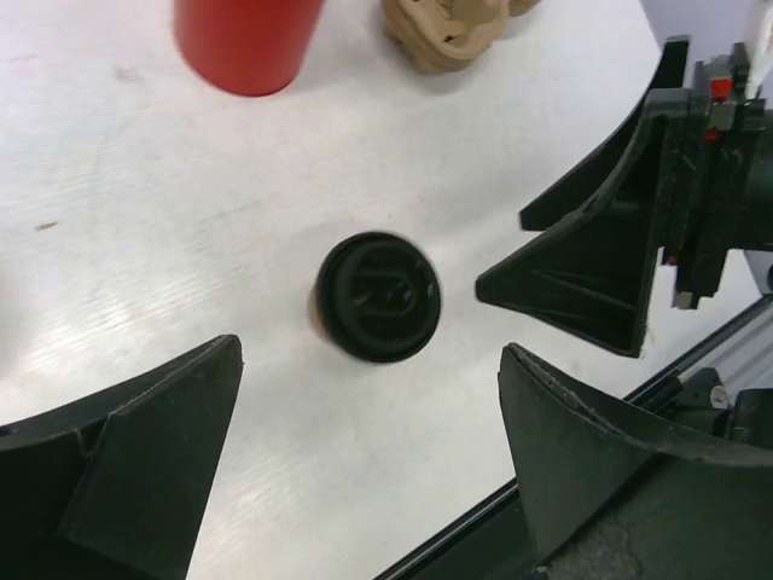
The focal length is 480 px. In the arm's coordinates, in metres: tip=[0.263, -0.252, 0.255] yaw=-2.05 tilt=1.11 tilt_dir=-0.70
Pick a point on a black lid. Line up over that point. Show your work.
Black lid: at (377, 284)
Spot straight below the gripper: (255, 368)
Offset right in the picture ≈ 0.058 m
Offset up in the picture ≈ 0.051 m
Picture right, in the arm's axes = (cos(yaw), sin(yaw)) = (cos(-2.05), sin(-2.05)) = (-0.461, -0.887)
Picture up, in the arm's axes = (-sin(yaw), cos(yaw)) = (0.887, -0.461)
Move = offset right × picture right + offset up × picture up = 0.058 × (-0.461, -0.887) + 0.051 × (0.887, -0.461) = (0.018, -0.075) m
Target = tip + move = (0.263, -0.252) + (0.018, -0.075) = (0.281, -0.327) m
Length of the move = √(0.018² + (-0.075)²) = 0.077 m
Already lined up (within 0.02 m)? 0.077 ≥ 0.02, so no
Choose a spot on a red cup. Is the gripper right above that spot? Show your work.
Red cup: at (245, 45)
Spot straight below the gripper: (255, 368)
Offset right in the picture ≈ -0.029 m
Offset up in the picture ≈ 0.221 m
Picture right, in the arm's axes = (cos(yaw), sin(yaw)) = (cos(-2.05), sin(-2.05)) = (-0.461, -0.887)
Picture up, in the arm's axes = (-sin(yaw), cos(yaw)) = (0.887, -0.461)
Move = offset right × picture right + offset up × picture up = -0.029 × (-0.461, -0.887) + 0.221 × (0.887, -0.461) = (0.209, -0.076) m
Target = tip + move = (0.263, -0.252) + (0.209, -0.076) = (0.472, -0.328) m
Length of the move = √(0.209² + (-0.076)²) = 0.222 m
Lined up (within 0.02 m)? 0.222 ≥ 0.02, so no
